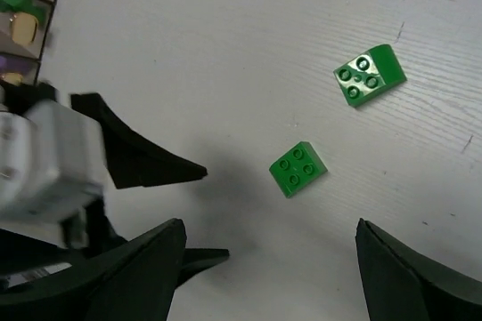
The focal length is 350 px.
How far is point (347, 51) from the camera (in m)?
0.297
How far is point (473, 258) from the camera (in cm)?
27.0
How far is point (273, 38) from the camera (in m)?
0.325
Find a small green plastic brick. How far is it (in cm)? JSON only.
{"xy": [372, 72], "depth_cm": 27.2}
